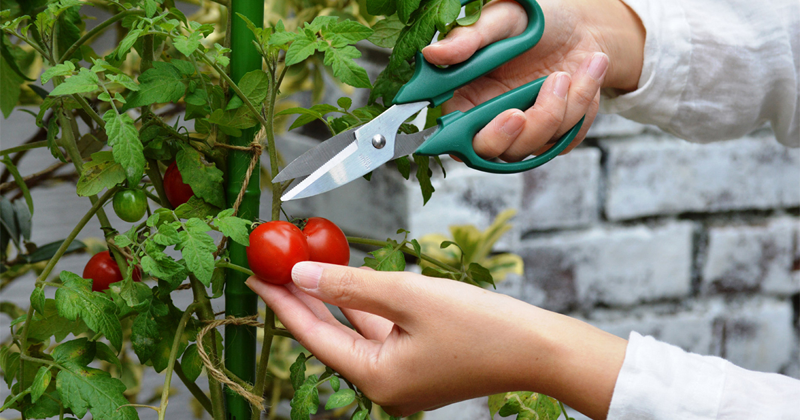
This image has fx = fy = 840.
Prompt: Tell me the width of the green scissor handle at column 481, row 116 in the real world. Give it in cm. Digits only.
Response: 3.5

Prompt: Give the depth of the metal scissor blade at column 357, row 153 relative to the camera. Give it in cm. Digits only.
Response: 38.9

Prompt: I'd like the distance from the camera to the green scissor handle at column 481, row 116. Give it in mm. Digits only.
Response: 414

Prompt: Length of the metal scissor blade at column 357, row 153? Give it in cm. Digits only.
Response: 8.1

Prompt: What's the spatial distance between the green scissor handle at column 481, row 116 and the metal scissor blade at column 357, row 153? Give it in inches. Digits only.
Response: 2.7

